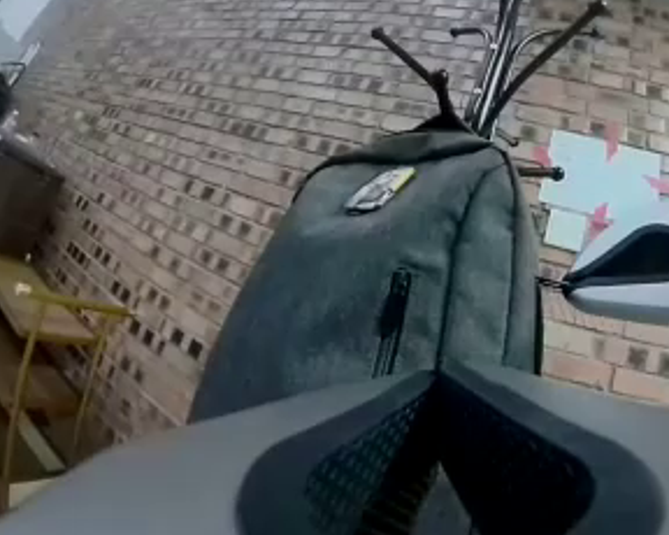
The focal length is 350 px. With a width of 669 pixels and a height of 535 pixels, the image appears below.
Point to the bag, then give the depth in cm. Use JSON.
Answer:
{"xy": [379, 284], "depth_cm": 22.9}

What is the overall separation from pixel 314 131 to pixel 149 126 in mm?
713

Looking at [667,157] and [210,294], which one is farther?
[210,294]

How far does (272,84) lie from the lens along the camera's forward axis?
41.94 inches

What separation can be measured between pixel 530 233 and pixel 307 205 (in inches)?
7.45

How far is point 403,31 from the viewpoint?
93.1 centimetres

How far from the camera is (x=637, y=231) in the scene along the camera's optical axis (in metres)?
0.184

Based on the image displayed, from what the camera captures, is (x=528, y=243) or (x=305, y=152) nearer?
(x=528, y=243)

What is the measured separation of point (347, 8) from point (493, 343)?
1269 mm

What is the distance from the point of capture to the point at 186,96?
1206mm

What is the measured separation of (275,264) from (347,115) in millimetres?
780

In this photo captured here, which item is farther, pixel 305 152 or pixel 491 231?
pixel 305 152

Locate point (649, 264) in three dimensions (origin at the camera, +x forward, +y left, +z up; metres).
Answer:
(0.190, -0.224, -0.007)

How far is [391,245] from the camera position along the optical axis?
0.237 metres

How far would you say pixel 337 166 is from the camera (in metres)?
0.334

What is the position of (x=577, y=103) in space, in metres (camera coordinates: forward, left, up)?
(0.681, -0.608, 0.409)

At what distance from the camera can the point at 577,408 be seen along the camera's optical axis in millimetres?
70

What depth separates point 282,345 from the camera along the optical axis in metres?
0.242
